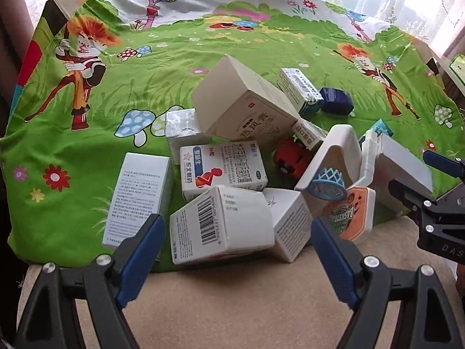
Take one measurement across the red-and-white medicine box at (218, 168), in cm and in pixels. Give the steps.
Real span: about 6.7 cm
Endpoints: (180, 174), (262, 163)
Span in the image = sqrt((262 - 180)^2 + (174 - 163)^2) = 83 px
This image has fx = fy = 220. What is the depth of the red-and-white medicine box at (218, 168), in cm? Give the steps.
Distance from the camera = focal length * real span / span in the image = 220 * 6.7 / 83 = 17.8 cm
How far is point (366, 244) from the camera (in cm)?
15.6
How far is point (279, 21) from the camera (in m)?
0.459
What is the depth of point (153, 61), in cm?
30.3
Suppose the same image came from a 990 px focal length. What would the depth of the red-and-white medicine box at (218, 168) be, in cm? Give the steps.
Distance from the camera = focal length * real span / span in the image = 990 * 6.7 / 83 = 79.9 cm
